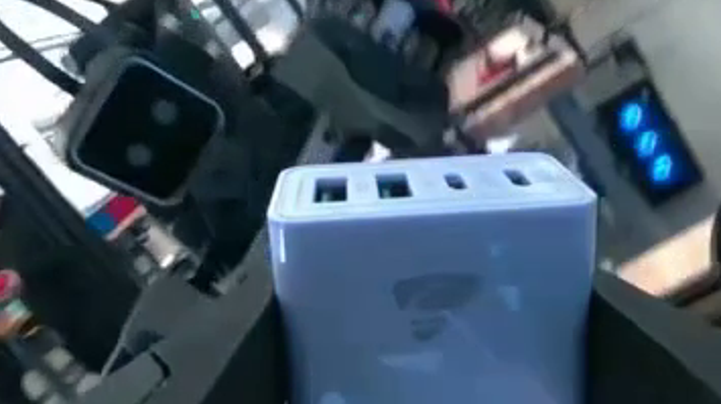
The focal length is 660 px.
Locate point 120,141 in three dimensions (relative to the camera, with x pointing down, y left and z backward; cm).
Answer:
(-2.2, 8.5, -23.6)

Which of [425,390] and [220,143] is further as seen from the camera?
[220,143]

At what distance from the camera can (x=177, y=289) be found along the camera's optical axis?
220 millimetres

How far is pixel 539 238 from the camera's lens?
0.287 feet

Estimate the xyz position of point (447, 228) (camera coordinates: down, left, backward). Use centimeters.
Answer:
(0.3, -1.2, -8.7)

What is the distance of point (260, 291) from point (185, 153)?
0.525 feet

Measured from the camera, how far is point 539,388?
9.4 cm

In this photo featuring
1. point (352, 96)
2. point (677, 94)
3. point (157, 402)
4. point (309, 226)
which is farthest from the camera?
point (677, 94)

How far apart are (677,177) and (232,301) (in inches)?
105.86

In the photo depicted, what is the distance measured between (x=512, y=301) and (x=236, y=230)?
165 millimetres

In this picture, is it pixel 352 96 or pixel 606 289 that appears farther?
pixel 352 96

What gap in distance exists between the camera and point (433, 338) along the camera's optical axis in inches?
3.59

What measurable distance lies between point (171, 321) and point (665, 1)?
517.5 centimetres

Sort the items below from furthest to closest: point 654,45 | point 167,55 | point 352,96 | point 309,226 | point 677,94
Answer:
point 654,45
point 677,94
point 167,55
point 352,96
point 309,226

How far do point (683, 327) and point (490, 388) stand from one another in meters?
0.028

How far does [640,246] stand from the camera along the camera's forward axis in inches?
93.74

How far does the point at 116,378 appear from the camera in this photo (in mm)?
69

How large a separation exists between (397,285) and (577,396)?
0.105 feet

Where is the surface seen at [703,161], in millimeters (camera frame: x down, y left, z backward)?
(-165, -1392, -2625)

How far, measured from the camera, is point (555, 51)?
6.329 feet

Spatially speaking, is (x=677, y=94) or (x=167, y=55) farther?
(x=677, y=94)

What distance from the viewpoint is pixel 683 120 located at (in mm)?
3033

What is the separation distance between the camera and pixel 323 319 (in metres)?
0.090
